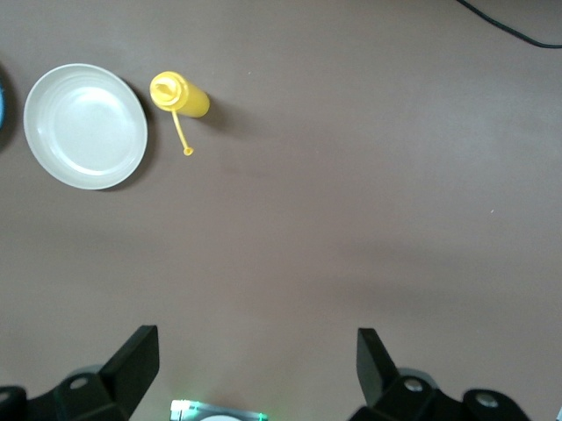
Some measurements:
What depth would a depth sensor at the camera report for the surface at (275,88)? A rough figure will do. Tell me briefly. -> 55 cm, roughly.
Farther one, the surface at (329,403) or the surface at (86,122)? Answer in a sentence. -> The farther one is the surface at (329,403).
Depth reading at the surface at (204,136)? A rough figure will do. Answer in a sentence. -> I'd estimate 57 cm.
distance camera the surface at (200,330)
A rough figure will do. Answer in a sentence. -> It's roughly 65 cm from the lens.
Estimate, in the real 3D scene, the distance from the surface at (204,136) to the surface at (468,241). A rough figure will do. Tell me briefly. -> ~50 cm
Is the surface at (431,272) out past 100 cm from the camera? -> no
